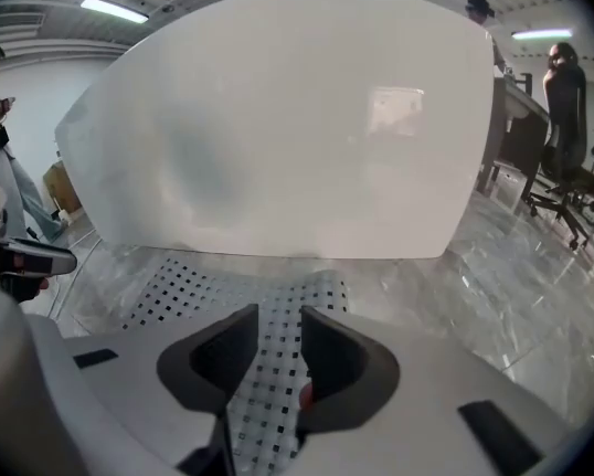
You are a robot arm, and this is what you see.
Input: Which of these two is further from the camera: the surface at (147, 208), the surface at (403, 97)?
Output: The surface at (147, 208) is further away.
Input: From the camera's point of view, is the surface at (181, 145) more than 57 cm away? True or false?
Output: False.
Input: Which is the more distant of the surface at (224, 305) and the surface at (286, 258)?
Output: The more distant is the surface at (286, 258).
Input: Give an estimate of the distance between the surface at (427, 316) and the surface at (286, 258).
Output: Around 34.8 cm.
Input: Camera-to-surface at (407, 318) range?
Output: I'd estimate 29.0 cm.
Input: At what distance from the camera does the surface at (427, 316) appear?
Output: Looks like 28.7 cm.
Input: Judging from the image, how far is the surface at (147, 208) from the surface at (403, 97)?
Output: About 65.7 cm.
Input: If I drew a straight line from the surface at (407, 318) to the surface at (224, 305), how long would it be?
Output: Around 37.6 cm, point to point.
